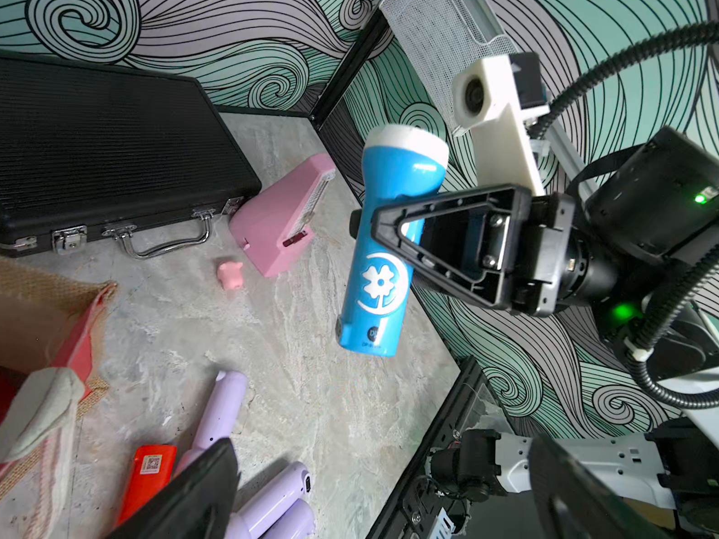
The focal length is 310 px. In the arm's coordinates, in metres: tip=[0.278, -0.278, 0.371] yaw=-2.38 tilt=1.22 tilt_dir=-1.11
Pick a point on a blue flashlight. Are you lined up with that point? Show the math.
Blue flashlight: pixel (404, 153)
Where the gripper would land if it went straight down: (166, 495)
Gap right in the picture ≈ 0.001 m
Gap up in the picture ≈ 0.127 m
Picture right, in the arm's axes = (cos(yaw), sin(yaw)) = (cos(-2.38), sin(-2.38)) = (-0.724, -0.690)
Picture up, in the arm's axes = (-sin(yaw), cos(yaw)) = (0.690, -0.724)
Move = gap right × picture right + gap up × picture up = 0.001 × (-0.724, -0.690) + 0.127 × (0.690, -0.724) = (0.087, -0.093) m
Goal = tip + move = (0.278, -0.278) + (0.087, -0.093) = (0.365, -0.371) m
Length of the move = √(0.087² + (-0.093)²) = 0.127 m
Lined up (within 0.02 m)? 0.127 ≥ 0.02, so no
